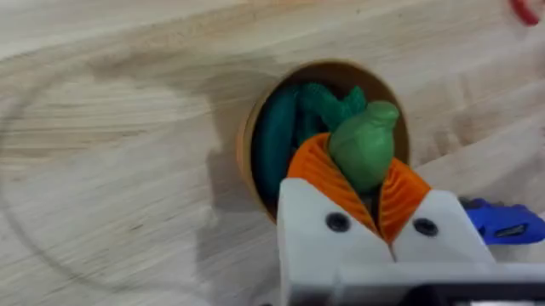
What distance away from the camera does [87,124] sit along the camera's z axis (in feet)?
0.93

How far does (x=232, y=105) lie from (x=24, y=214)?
0.21 m

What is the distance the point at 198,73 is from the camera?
312mm

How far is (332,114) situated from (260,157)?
2.58 inches

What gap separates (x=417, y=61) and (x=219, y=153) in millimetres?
272

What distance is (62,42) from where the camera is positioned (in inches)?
11.07

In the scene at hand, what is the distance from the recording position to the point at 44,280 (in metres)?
0.27

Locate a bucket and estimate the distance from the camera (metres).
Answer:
[256,127], 0.244 metres

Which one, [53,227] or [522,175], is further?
[522,175]

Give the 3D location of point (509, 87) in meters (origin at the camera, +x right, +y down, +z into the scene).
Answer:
(0.328, -0.094, 0.425)

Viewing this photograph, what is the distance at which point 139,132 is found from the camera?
29.4 centimetres

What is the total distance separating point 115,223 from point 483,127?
45.1 cm

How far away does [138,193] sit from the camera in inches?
11.46

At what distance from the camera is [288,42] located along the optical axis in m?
0.34

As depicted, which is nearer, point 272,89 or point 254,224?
point 272,89

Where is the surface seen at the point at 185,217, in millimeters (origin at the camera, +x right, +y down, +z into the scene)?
(-82, 59, 301)

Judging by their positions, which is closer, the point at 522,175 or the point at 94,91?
the point at 94,91

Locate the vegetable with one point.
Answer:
[365, 147]

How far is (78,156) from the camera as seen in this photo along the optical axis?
279 mm
